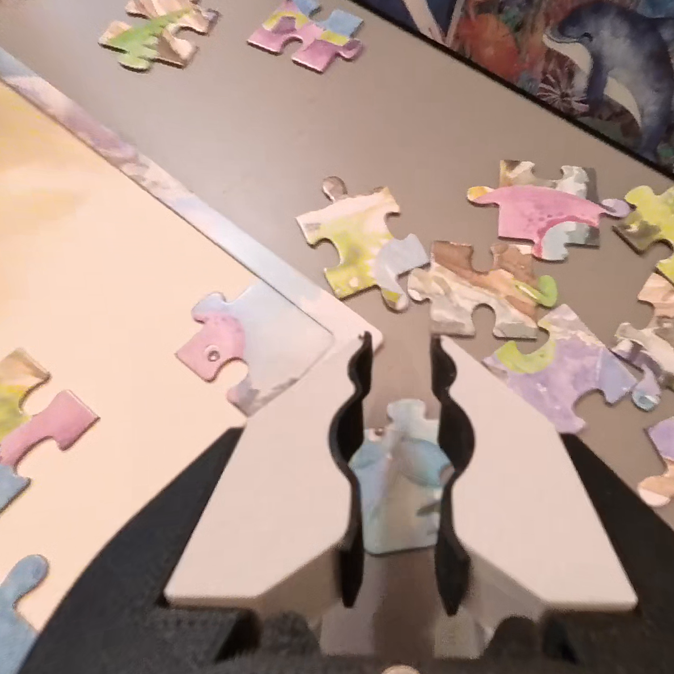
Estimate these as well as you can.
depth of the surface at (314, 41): 26.7 cm
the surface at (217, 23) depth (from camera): 28.1 cm
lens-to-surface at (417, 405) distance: 17.6 cm
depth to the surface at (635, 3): 19.1 cm
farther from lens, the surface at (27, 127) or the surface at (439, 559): the surface at (27, 127)
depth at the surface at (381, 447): 17.0 cm
